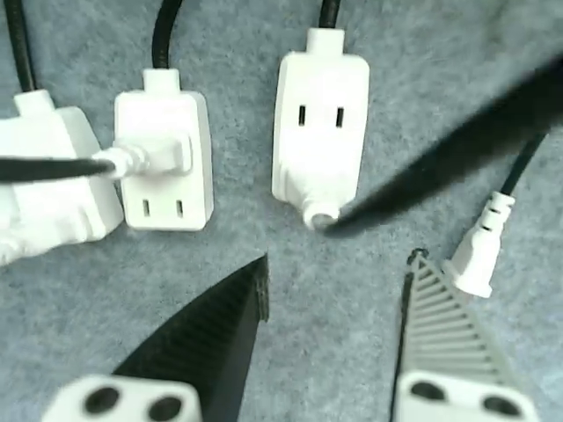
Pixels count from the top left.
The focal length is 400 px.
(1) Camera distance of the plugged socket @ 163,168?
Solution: 117mm
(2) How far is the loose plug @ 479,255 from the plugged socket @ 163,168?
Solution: 116mm
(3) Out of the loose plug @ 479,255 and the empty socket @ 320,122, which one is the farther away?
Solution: the loose plug
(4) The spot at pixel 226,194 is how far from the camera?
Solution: 160mm
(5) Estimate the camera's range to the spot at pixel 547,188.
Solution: 151mm
